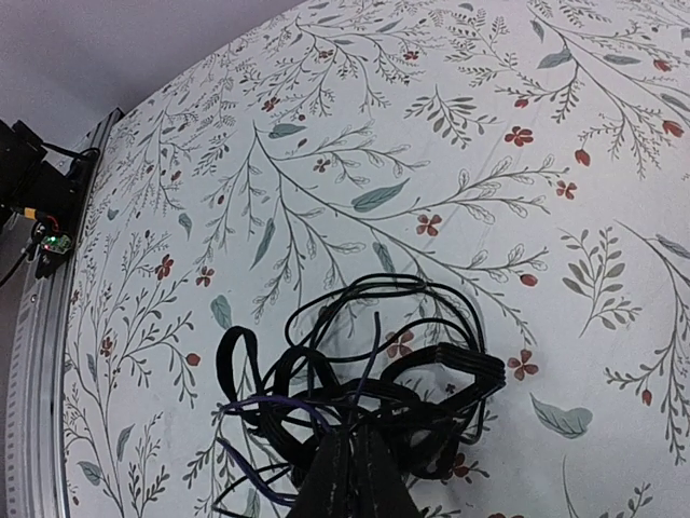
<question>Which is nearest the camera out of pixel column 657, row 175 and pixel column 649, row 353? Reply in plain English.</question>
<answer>Looking at pixel column 657, row 175 and pixel column 649, row 353, the camera sits closer to pixel column 649, row 353.</answer>
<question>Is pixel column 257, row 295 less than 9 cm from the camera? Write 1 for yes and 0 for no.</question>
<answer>0</answer>
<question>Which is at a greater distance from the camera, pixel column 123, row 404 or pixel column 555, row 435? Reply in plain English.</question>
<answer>When pixel column 123, row 404 and pixel column 555, row 435 are compared by camera distance, the farther is pixel column 123, row 404.</answer>
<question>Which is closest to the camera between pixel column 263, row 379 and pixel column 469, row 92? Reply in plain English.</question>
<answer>Of pixel column 263, row 379 and pixel column 469, row 92, nearest the camera position is pixel column 263, row 379.</answer>
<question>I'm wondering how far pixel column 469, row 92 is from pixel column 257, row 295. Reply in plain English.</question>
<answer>The real-world distance between pixel column 257, row 295 and pixel column 469, row 92 is approximately 18.8 cm.</answer>
